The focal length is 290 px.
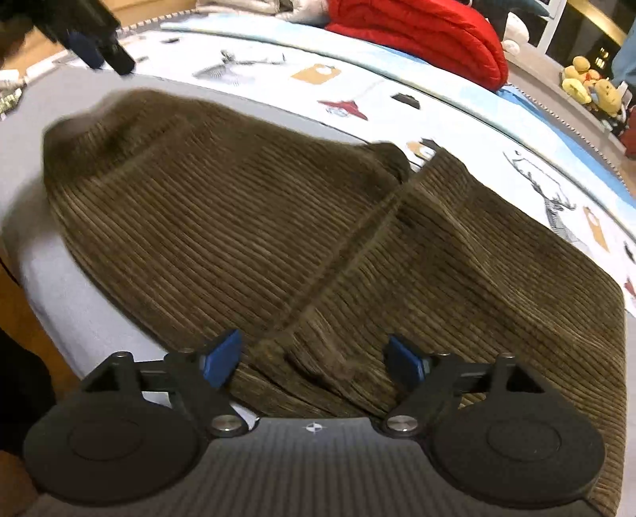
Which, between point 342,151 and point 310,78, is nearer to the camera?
point 342,151

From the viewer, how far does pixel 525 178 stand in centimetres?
38.7

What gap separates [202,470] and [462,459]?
48mm

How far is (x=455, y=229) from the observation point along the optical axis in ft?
0.655

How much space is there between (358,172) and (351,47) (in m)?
0.627

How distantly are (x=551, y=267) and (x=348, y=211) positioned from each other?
205 millimetres

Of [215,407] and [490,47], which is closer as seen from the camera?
[215,407]

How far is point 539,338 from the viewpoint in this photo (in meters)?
0.176

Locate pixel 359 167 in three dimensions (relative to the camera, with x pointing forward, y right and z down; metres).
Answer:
(0.248, 0.041, -0.086)

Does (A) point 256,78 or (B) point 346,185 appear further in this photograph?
(A) point 256,78

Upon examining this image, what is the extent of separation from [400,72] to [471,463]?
0.728 meters

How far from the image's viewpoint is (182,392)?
68mm

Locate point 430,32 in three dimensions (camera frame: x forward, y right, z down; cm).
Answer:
(60.5, 33.7, -66.9)

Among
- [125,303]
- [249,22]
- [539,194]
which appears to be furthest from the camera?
[249,22]

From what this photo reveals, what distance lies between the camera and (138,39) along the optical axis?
0.568 metres

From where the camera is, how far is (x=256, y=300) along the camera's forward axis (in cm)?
18.1

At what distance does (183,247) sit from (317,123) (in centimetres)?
24.1

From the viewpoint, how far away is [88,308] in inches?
6.55

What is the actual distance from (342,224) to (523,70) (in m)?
1.378

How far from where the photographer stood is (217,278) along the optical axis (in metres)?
0.184

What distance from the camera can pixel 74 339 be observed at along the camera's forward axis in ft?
0.496

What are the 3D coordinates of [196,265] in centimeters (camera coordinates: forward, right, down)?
(18.7, -7.7, 0.0)

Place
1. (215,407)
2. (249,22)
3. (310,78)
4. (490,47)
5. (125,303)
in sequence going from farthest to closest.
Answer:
(249,22)
(490,47)
(310,78)
(125,303)
(215,407)
